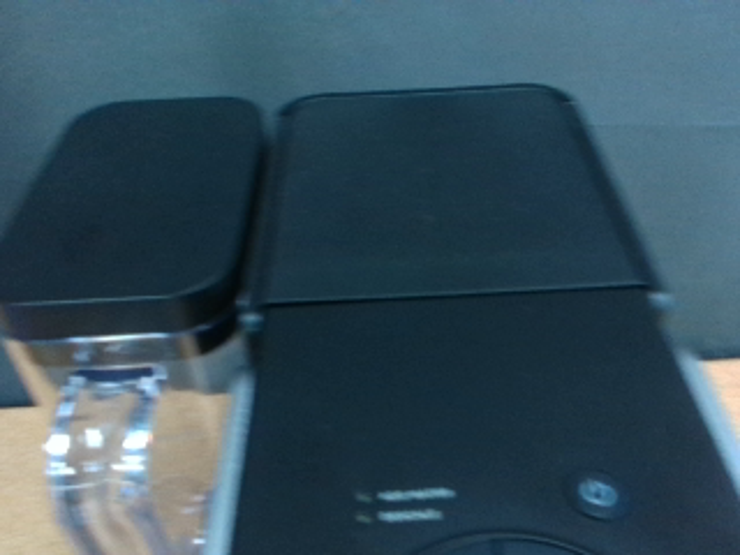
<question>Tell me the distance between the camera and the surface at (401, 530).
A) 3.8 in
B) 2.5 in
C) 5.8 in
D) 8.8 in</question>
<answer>C)</answer>
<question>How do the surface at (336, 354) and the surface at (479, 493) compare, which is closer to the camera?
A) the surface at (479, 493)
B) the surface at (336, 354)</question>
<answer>A)</answer>
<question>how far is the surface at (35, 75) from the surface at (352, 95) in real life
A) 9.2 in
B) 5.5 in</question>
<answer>A)</answer>
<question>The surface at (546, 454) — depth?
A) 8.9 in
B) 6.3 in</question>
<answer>B)</answer>
